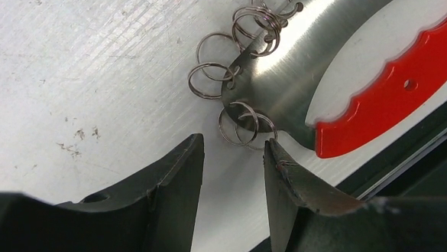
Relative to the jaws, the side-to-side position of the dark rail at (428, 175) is twelve centimetres right.
